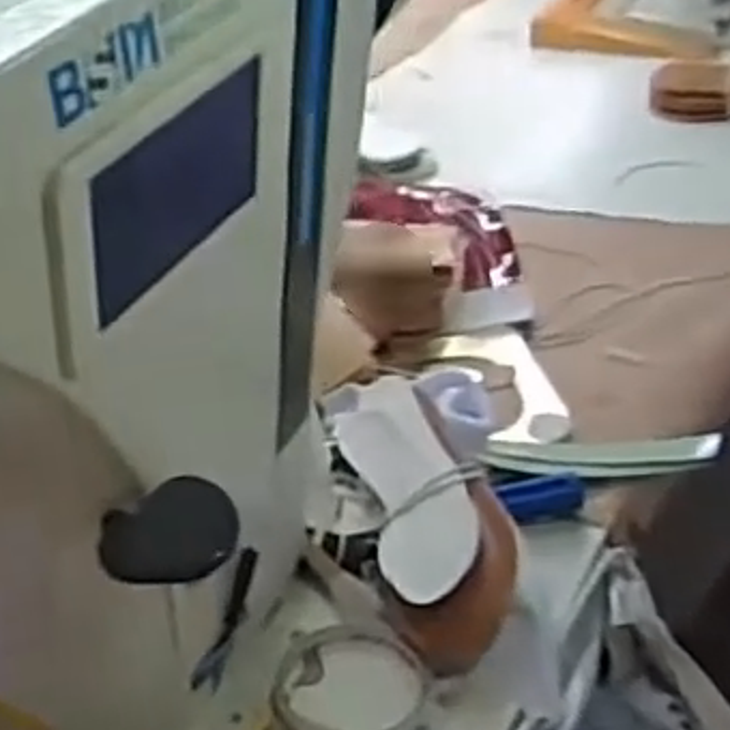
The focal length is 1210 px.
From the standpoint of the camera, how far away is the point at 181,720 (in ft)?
2.037

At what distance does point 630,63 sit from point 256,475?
79.2cm

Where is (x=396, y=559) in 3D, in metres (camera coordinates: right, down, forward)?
(0.017, 0.112, 0.699)

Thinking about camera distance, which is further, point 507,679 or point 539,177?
point 539,177

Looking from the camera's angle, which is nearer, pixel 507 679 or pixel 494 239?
pixel 507 679

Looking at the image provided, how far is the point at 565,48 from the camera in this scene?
1365 mm

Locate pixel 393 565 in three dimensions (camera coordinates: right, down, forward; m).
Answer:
(0.016, 0.115, 0.695)

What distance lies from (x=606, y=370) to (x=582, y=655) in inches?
10.98

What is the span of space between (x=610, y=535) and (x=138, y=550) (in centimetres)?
37.3

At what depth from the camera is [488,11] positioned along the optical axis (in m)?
1.448

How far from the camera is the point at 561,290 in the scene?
952 mm

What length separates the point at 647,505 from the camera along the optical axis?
79.7 centimetres

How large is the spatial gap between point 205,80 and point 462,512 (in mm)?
349

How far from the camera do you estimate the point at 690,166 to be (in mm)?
1102

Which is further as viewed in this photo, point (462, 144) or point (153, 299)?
point (462, 144)

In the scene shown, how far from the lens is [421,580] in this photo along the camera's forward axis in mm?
662

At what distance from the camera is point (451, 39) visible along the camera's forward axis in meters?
1.402

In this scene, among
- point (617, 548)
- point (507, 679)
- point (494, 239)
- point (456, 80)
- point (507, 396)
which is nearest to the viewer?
point (507, 679)

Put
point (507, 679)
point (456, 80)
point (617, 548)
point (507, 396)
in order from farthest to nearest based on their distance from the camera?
point (456, 80), point (507, 396), point (617, 548), point (507, 679)

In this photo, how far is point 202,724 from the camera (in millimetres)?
636

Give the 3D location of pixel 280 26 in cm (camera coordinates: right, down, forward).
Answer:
(-3.3, -12.8, 46.4)

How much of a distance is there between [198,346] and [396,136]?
1.888ft

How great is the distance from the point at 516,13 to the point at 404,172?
15.75 inches
